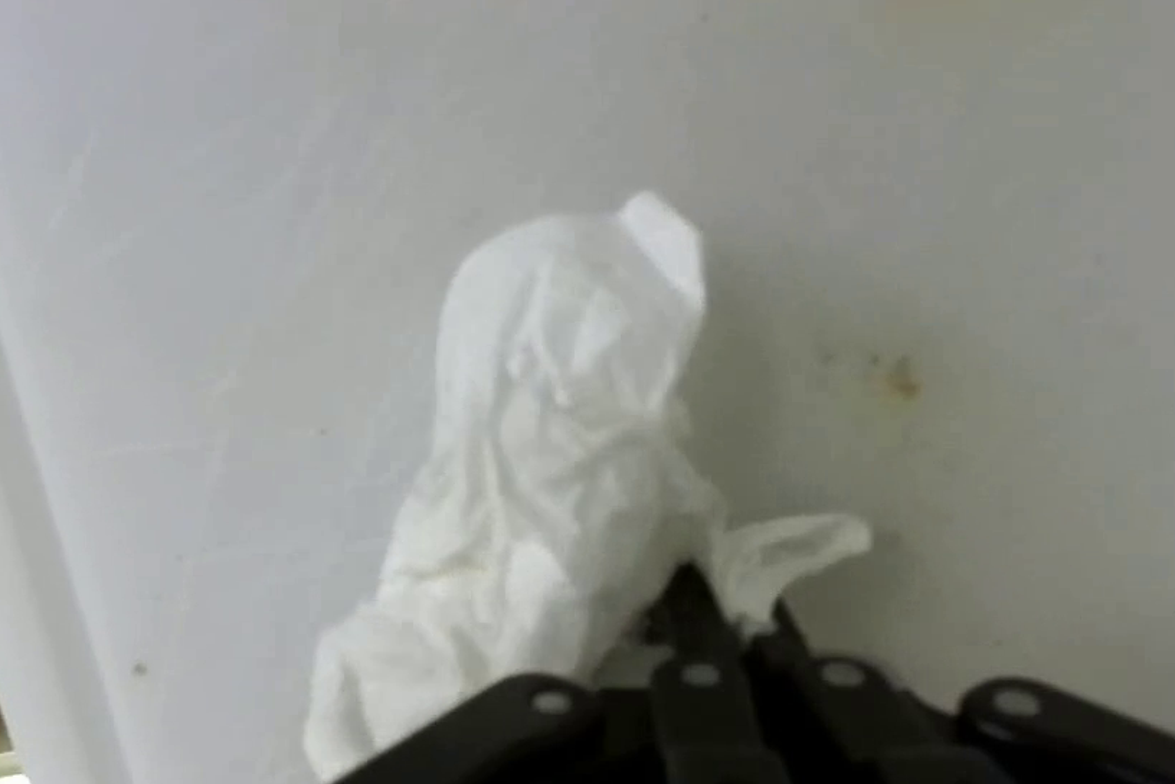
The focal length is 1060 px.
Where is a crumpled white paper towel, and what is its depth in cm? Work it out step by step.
Location: (547, 474)
Edges: (457, 271), (598, 669)
Size in the image = √((598 - 457)² + (669 - 271)²) = 422 px
True size ≈ 6.1 cm
Distance from the camera = focal length · true size / size in the image = 1060 · 6.1 / 422 = 15.3 cm
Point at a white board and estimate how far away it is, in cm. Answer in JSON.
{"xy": [159, 359], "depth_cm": 16.7}
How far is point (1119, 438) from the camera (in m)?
0.163
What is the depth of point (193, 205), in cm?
15.8
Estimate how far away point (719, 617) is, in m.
0.146
